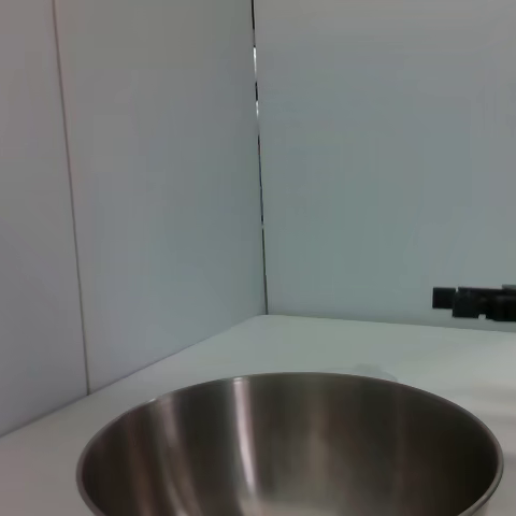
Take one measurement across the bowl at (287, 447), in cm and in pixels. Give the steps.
Actual span ≈ 21.3 cm
Edge pixels: (87, 444), (498, 444)
Span in the image = 498 - 87 = 411 px
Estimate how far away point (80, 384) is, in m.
0.697
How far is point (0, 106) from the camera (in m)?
0.603
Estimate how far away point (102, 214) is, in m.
0.724
